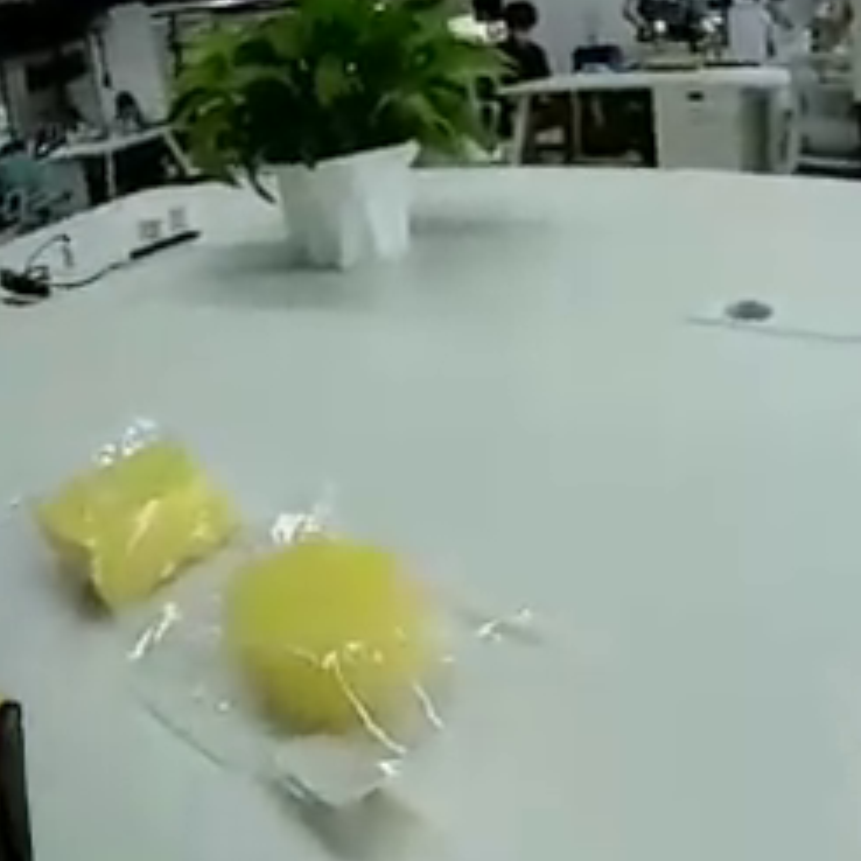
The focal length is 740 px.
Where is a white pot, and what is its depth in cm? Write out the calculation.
Pixel: (344, 204)
Opposite edges: (289, 221), (409, 200)
Size in pixels = sqrt((409 - 289)^2 + (221 - 200)^2) = 122 px
Actual size: about 13.7 cm
Distance from the camera = focal length * actual size / size in pixels = 740 * 13.7 / 122 = 83.1 cm
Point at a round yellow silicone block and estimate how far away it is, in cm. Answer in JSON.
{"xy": [330, 635], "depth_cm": 26.4}
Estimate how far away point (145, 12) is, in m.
5.903
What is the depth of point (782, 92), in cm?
287.1
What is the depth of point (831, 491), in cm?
35.0
